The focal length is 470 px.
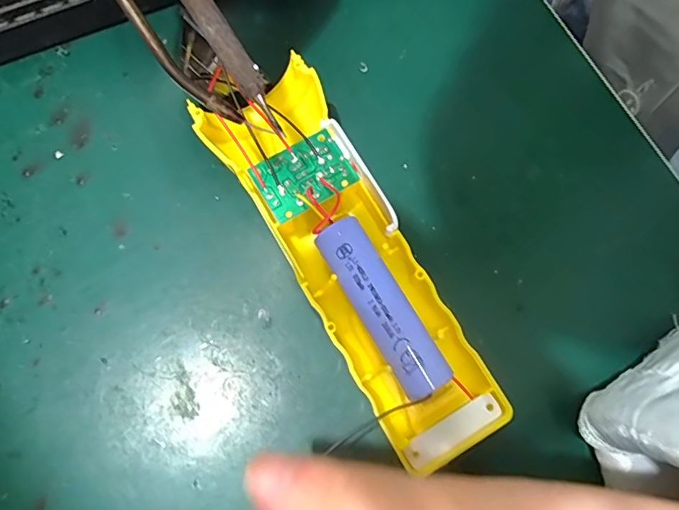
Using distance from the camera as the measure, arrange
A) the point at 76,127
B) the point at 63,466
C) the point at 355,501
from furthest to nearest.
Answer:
1. the point at 76,127
2. the point at 63,466
3. the point at 355,501

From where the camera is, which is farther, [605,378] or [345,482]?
[605,378]

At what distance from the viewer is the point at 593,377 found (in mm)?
181

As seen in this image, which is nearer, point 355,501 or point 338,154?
point 355,501

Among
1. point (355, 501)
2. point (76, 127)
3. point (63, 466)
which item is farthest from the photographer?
point (76, 127)

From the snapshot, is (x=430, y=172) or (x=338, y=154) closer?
(x=338, y=154)

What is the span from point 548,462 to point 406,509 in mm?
88

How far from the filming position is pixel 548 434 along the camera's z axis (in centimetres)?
17.6

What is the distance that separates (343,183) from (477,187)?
0.213 ft

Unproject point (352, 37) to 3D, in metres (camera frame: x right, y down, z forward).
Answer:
(0.006, -0.106, 0.228)

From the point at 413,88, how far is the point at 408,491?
0.562ft

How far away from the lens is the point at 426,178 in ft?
0.67

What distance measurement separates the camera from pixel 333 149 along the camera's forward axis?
0.18m

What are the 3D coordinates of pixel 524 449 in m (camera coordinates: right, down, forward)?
(0.069, 0.072, 0.175)

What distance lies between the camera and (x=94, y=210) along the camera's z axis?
0.20 metres

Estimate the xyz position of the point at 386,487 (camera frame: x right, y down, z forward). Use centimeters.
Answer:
(1.2, 5.8, 11.7)

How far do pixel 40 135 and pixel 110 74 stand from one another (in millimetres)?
42

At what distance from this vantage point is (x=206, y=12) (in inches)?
5.34

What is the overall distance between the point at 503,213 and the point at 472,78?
0.228ft

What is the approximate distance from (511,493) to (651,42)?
229mm

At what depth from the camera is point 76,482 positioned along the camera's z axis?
0.561 feet

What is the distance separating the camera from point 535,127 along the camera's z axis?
0.21m

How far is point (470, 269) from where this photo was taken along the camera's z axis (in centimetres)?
19.3
